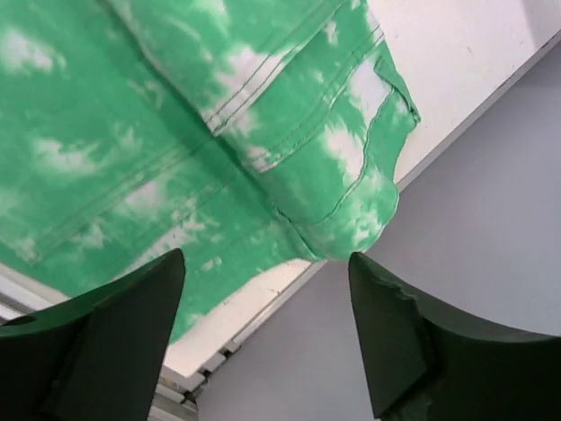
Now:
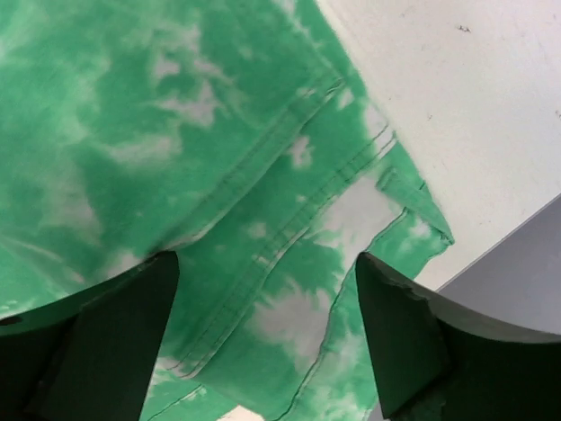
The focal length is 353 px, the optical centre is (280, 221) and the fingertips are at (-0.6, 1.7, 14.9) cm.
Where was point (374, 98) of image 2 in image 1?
[370, 6]
